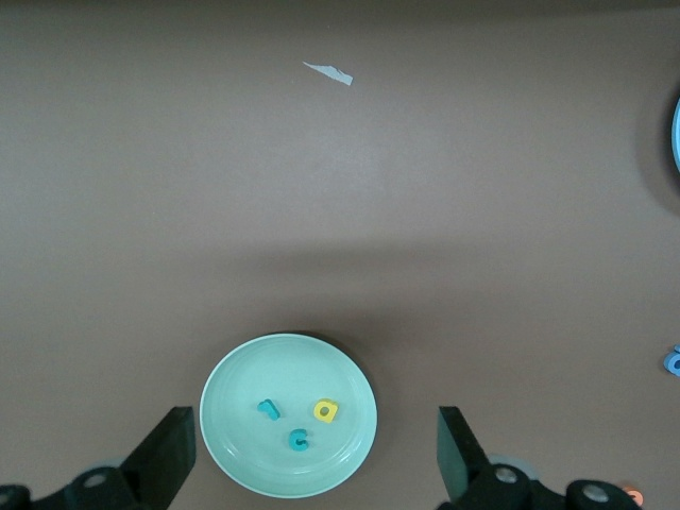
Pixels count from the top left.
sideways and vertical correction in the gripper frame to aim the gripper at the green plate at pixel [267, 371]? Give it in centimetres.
Move 7.7cm left and 9.3cm down.

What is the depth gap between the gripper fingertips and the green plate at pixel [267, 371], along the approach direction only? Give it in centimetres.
Roughly 30.0cm.

